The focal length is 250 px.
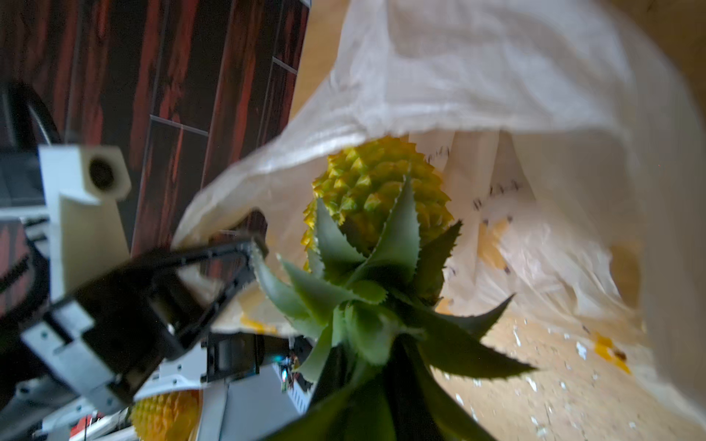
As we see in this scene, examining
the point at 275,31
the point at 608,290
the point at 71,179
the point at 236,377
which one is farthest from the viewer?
the point at 275,31

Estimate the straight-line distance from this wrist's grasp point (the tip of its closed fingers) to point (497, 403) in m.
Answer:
0.22

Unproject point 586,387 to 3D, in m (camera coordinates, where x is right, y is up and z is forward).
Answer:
(0.177, -0.123, 0.191)

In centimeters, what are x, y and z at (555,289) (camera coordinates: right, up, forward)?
(16.8, -5.6, 20.9)

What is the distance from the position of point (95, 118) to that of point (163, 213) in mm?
208

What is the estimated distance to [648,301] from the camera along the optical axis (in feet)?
0.56

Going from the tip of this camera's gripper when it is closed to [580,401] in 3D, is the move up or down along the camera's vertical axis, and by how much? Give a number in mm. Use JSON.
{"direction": "down", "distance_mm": 82}

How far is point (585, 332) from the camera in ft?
0.64

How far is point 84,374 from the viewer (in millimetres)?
126

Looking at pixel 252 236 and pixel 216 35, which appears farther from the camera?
pixel 216 35

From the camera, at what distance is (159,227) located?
0.59 m

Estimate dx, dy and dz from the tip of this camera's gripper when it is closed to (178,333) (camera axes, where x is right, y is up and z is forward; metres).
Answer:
(-0.117, -0.016, 0.060)

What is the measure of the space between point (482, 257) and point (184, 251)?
0.845 feet

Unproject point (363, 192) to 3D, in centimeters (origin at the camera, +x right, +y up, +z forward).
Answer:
(0.3, 1.2, 12.0)

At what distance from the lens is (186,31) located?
53.7 cm

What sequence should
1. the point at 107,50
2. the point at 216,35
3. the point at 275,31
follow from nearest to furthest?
1. the point at 107,50
2. the point at 216,35
3. the point at 275,31

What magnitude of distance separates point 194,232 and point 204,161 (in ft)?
1.77

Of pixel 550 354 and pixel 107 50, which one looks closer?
pixel 550 354

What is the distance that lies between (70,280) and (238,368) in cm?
33.0

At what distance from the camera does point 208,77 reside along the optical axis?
580 millimetres

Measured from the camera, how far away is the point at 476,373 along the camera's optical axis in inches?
3.05

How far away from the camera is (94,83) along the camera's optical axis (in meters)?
0.47

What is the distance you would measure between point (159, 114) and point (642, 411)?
0.81m

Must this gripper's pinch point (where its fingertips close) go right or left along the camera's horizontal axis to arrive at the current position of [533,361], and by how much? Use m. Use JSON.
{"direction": "right", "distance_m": 0.149}

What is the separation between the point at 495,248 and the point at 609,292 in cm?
8.2

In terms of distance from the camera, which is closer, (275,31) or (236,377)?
(236,377)

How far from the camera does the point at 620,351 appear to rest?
0.18m
